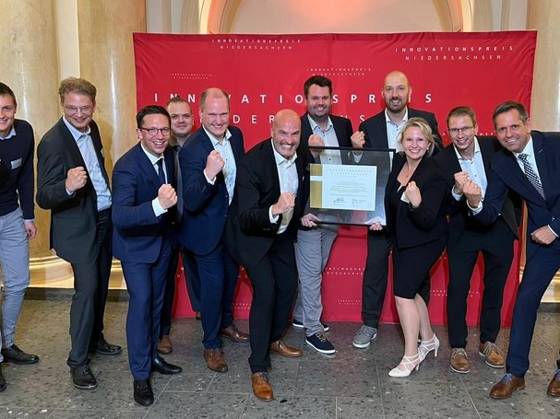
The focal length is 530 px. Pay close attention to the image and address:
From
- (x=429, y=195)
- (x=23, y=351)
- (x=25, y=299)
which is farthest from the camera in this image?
(x=25, y=299)

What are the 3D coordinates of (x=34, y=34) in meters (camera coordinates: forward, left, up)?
(5.60, 2.58, 1.84)

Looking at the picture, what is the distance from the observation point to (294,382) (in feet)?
11.8

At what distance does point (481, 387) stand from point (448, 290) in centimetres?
70

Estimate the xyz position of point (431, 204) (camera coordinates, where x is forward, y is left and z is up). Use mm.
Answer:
(3332, -968, 29)

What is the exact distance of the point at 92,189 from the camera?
11.5 feet

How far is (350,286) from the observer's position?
190 inches

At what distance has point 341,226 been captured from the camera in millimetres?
4732

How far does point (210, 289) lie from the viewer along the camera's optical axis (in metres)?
3.71

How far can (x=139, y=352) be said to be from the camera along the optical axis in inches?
129

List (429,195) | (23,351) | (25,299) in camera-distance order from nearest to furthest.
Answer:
(429,195) < (23,351) < (25,299)

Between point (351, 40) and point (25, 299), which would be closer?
point (351, 40)

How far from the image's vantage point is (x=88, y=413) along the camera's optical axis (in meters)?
3.22

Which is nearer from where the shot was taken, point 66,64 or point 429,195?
point 429,195

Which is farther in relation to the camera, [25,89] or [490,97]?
[25,89]

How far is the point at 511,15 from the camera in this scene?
5979mm

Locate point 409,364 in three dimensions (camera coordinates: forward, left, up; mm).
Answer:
(3678, -911, -1093)

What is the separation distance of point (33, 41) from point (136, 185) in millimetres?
3425

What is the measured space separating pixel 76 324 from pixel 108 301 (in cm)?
197

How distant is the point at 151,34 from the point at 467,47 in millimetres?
2751

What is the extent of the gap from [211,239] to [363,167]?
1189 mm

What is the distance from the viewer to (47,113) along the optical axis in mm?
5708

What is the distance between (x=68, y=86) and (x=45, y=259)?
3.10 meters
